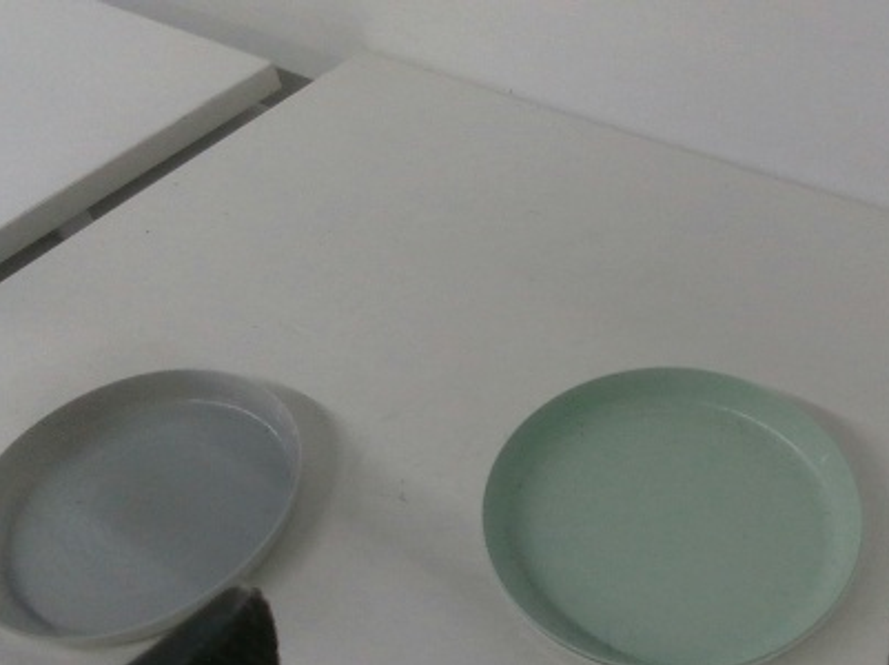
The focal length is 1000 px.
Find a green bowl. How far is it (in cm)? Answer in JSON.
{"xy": [670, 510], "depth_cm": 51.0}
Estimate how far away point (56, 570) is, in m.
0.527
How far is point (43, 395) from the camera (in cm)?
62.6
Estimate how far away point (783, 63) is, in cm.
64.2
